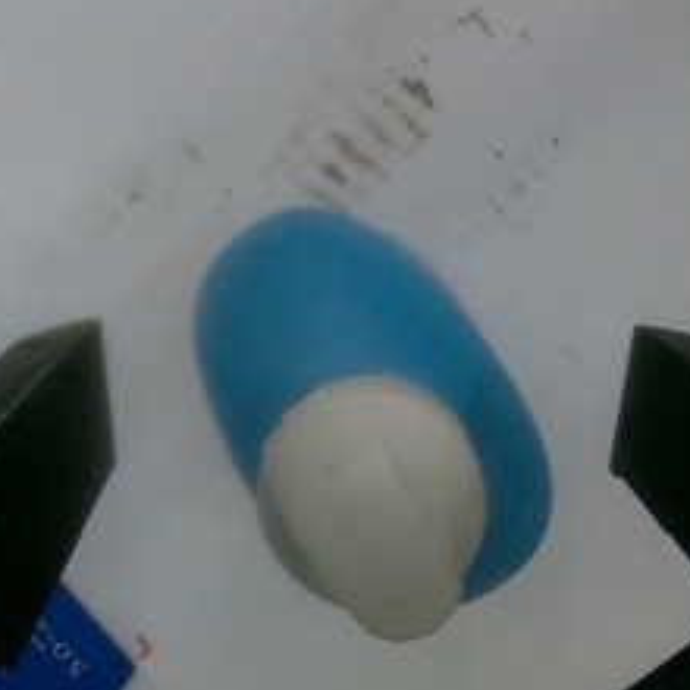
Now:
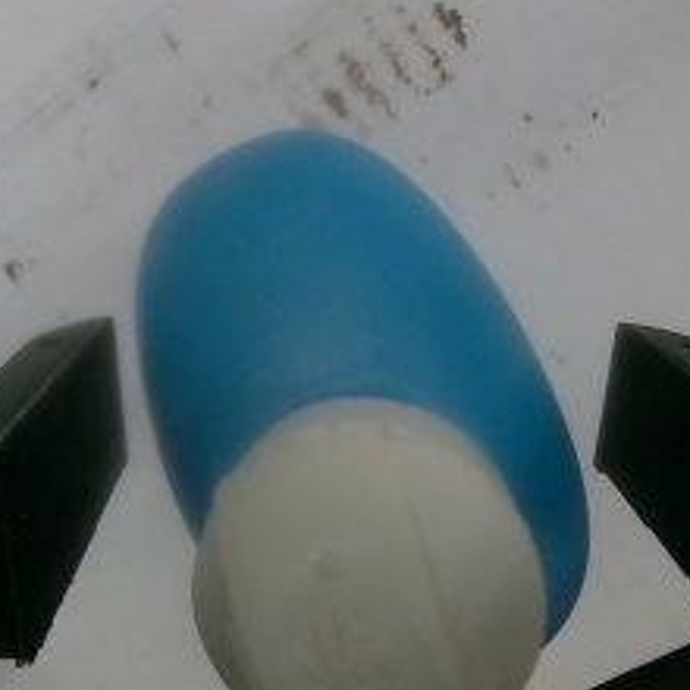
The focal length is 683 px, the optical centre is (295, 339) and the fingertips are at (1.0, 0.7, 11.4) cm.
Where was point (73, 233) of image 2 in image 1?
[135, 317]
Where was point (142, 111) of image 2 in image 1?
[176, 210]
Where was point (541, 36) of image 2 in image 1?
[495, 86]
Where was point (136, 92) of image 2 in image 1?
[169, 196]
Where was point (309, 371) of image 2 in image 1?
[318, 364]
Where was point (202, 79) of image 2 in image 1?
[221, 176]
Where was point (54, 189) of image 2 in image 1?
[115, 286]
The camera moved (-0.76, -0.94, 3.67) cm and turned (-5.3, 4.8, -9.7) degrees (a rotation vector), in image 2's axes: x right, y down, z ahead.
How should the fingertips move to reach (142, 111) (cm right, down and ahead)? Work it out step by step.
Same point in image 1: (176, 210)
Lens distortion: small
With the camera's turn undone = (176, 210) rotated by (5.3, -4.8, 9.7) degrees = (143, 116)
Parallax in y = 116 - 111 = 5 px, too small to triangulate
Estimated depth ≈ 24.0 cm
Right of the camera = (x - centre x) × depth / focal length = (142 - 295) × 24.0 / 683 = -5.4 cm
Down from the camera = (y - centre y) × depth / focal length = (111 - 339) × 24.0 / 683 = -8.0 cm
From the fingertips = (right, down, depth) - fingertips = (-5.4, -8.0, 24.0) - (1.0, 0.7, 11.4) = (-6.4, -8.7, 12.6) cm
Between the fingers? no
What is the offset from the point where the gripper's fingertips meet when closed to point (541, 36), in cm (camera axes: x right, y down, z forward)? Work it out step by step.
Same point in image 1: (495, 86)
Lens distortion: small
With the camera's turn undone = (495, 86) rotated by (5.3, -4.8, 9.7) degrees = (486, 52)
Parallax in x = 486 - 541 = -55 px
Pixels from centre = 486 - 295 = 191 px
Depth = (focal length × move right - pixels from centre × move ahead) / parallax = (683 × (-0.76) - 191 × 3.67) / (-55) = (-519.08 - 700.97) / (-55) = -1220.05 / (-55) = 22.2 cm
Right of the camera = (x - centre x) × depth / focal length = (541 - 295) × 22.2 / 683 = 8.0 cm
Down from the camera = (y - centre y) × depth / focal length = (36 - 339) × 22.2 / 683 = -9.8 cm
From the fingertips = (right, down, depth) - fingertips = (8.0, -9.8, 22.2) - (1.0, 0.7, 11.4) = (7.0, -10.5, 10.8) cm
Between the fingers? no
